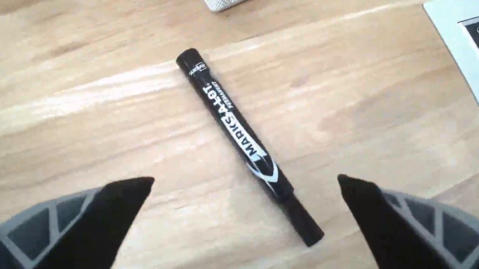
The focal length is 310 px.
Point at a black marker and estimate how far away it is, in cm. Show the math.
Pixel: (240, 140)
Opposite edges: (182, 52), (317, 243)
Size in pixels = √((317 - 182)² + (243 - 52)²) = 234 px
Actual size ≈ 16.5 cm
Distance = focal length × actual size / size in pixels = 310 × 16.5 / 234 = 21.9 cm
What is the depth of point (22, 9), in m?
0.26
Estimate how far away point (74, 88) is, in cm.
23.8
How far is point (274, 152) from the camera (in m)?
0.23
